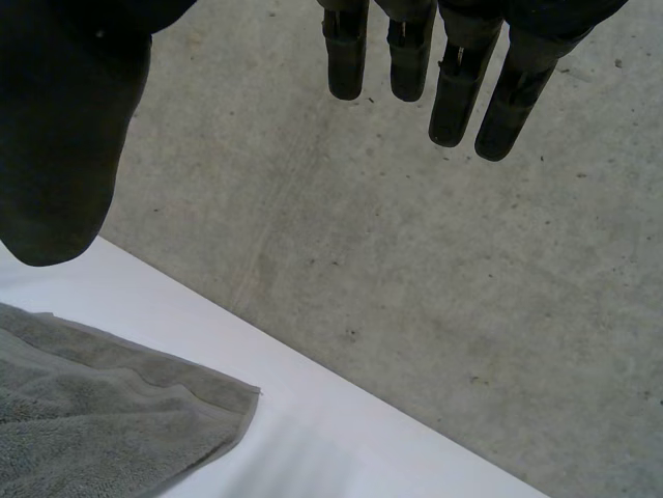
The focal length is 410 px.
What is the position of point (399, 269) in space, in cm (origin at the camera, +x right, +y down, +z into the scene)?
(11.3, 3.7, 64.6)

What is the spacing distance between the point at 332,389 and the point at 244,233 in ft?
0.971

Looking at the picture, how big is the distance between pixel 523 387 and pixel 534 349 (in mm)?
62

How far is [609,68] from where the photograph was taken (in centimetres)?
54.6

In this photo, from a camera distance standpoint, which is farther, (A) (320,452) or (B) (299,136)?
(B) (299,136)

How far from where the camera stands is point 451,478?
0.559 metres

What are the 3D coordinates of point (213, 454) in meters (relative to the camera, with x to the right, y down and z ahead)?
(-0.119, 0.219, 0.424)

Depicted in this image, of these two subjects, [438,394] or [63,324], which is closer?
[63,324]

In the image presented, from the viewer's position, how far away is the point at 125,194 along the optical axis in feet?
2.511

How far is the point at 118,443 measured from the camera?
367 mm

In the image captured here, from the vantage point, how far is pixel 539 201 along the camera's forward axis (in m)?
0.585

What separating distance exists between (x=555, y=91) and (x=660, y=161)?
0.164 m

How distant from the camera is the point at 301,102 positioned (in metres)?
0.661

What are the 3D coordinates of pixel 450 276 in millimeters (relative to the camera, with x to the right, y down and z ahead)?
(188, 47, 627)

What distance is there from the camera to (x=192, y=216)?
2.404 ft

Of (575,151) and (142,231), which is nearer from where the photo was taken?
(575,151)

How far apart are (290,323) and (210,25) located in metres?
0.525

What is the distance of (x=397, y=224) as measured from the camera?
0.640m

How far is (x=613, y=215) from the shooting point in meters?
0.561

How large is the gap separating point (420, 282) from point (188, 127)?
1.574 ft

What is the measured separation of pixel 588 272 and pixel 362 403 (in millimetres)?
385
